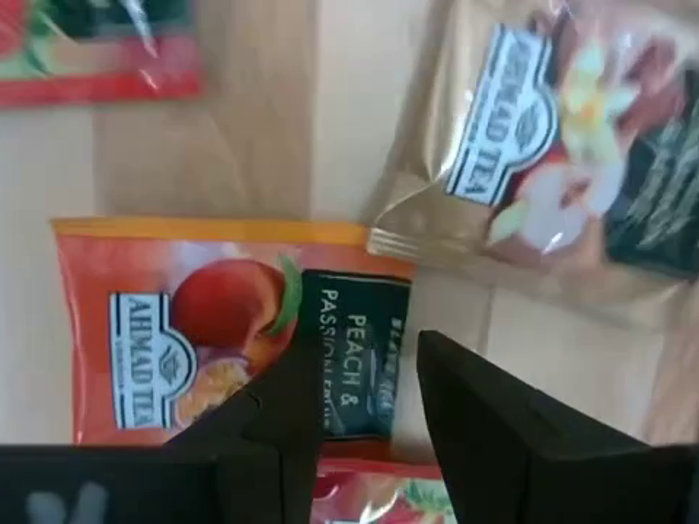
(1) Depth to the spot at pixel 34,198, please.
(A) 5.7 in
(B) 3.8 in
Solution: (B) 3.8 in
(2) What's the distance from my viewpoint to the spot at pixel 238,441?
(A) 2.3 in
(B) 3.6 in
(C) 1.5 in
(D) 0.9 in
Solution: (A) 2.3 in
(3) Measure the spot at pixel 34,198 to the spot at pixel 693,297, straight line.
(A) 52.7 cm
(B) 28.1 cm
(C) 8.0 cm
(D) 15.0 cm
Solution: (D) 15.0 cm
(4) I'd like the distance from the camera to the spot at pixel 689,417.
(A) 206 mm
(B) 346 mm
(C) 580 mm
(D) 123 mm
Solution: (D) 123 mm
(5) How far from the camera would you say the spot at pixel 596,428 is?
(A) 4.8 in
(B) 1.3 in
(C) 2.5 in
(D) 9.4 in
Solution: (C) 2.5 in
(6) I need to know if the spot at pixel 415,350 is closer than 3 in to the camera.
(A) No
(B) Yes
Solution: (A) No
